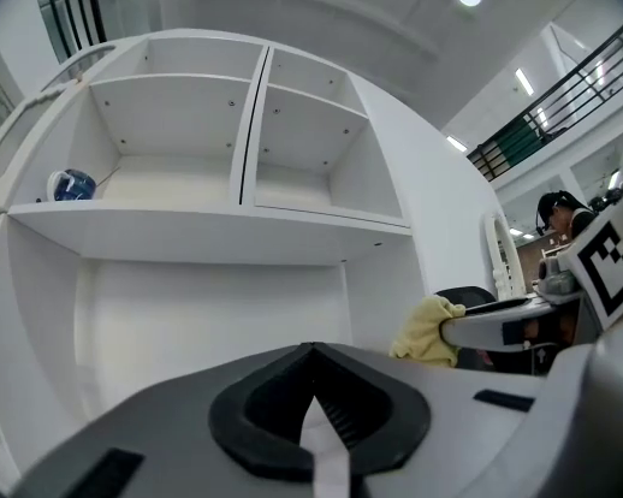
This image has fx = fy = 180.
How far does the camera sit from the point at 409,232 in centimeters? A rough figure will do. Spell it out.
Thirty centimetres
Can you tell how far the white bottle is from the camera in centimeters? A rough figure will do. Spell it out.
Not in this picture
